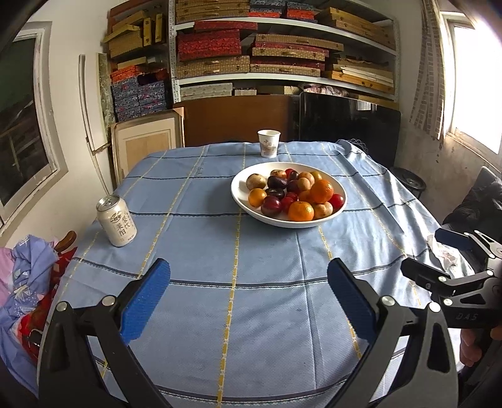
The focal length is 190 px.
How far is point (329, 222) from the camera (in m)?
0.373
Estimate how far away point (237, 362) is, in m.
0.170
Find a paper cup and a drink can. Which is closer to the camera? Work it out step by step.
Paper cup: at (268, 143), depth: about 60.6 cm
Drink can: at (116, 221), depth: about 29.1 cm
Compare the depths: 29.1 < 60.6
Closer to the camera: drink can
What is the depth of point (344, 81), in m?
1.121
